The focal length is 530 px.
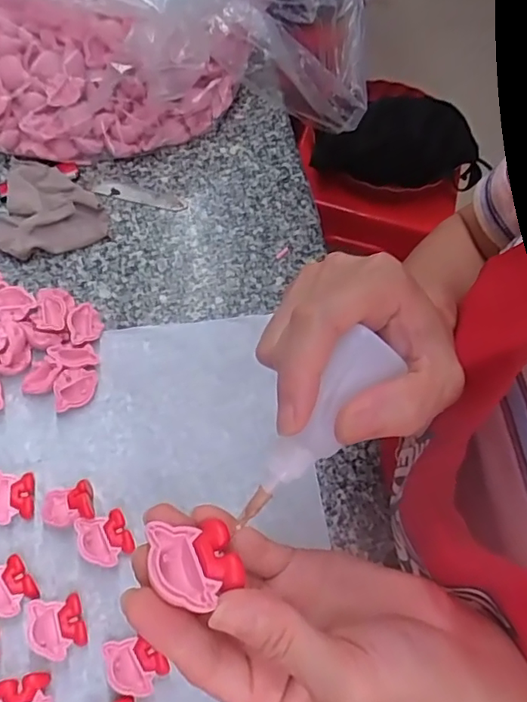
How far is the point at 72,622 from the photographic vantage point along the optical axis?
33.4cm

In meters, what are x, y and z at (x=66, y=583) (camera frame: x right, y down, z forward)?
(-0.132, 0.156, 0.355)

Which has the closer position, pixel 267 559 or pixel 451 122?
pixel 267 559

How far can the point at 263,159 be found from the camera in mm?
541

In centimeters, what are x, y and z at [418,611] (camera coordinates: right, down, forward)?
(6.4, 10.8, 22.0)

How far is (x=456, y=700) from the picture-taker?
0.201 meters

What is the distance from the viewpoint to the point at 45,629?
1.089 ft

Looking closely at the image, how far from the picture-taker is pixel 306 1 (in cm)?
55.5

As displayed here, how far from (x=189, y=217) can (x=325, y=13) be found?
0.962ft

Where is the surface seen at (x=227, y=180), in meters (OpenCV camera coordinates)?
(-0.035, -0.168, 0.525)

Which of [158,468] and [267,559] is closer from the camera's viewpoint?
[267,559]

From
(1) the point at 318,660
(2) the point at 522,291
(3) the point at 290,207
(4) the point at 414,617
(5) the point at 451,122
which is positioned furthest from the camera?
(5) the point at 451,122

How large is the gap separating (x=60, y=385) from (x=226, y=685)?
0.263m

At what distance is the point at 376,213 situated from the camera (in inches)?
33.45

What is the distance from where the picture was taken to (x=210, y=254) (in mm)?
484

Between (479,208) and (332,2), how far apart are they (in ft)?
1.276

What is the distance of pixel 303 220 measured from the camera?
1.673ft

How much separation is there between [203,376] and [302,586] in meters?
0.228

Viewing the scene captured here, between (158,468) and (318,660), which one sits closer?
(318,660)

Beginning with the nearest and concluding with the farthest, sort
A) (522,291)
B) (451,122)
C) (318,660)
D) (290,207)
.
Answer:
1. (318,660)
2. (522,291)
3. (290,207)
4. (451,122)

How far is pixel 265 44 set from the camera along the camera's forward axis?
0.506 m

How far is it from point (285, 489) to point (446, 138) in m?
0.660

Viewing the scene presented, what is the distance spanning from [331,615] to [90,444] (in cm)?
24.0
